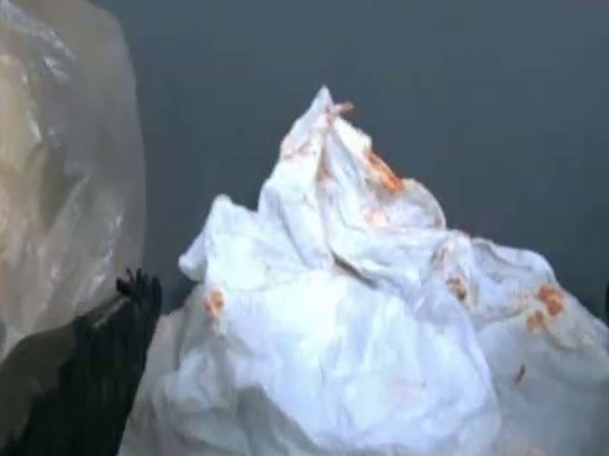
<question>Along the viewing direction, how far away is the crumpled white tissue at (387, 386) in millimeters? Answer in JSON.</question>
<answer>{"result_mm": 80}</answer>
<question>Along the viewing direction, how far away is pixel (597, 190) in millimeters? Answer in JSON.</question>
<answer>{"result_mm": 136}</answer>
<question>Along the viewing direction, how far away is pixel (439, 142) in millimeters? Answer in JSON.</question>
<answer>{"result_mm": 145}</answer>
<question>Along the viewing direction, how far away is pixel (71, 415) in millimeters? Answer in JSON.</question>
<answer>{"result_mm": 87}</answer>
